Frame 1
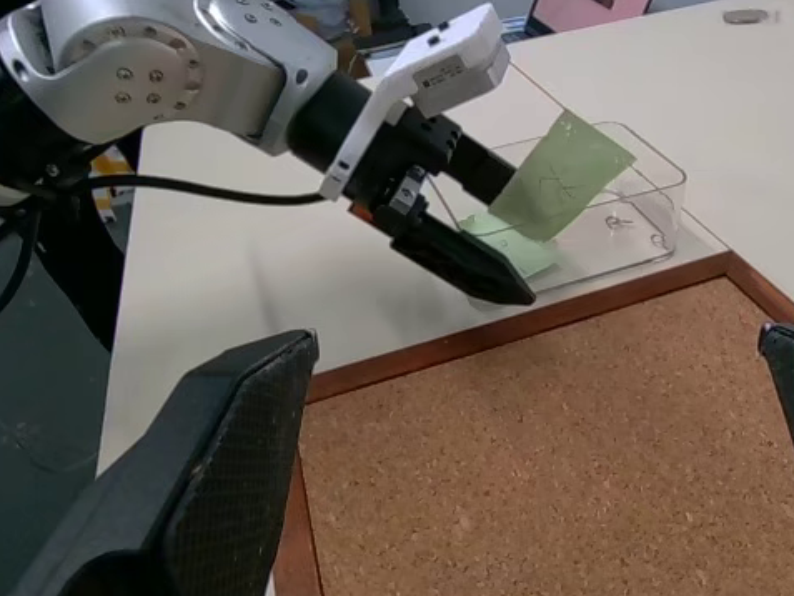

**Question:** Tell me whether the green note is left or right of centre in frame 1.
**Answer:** right

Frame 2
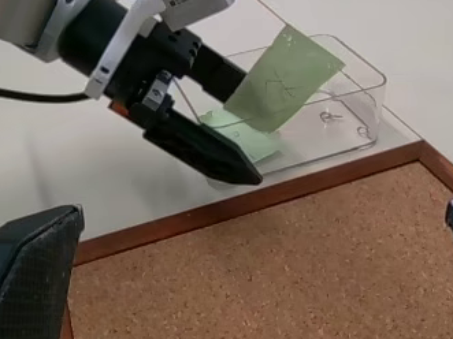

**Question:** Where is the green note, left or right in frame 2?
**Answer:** right

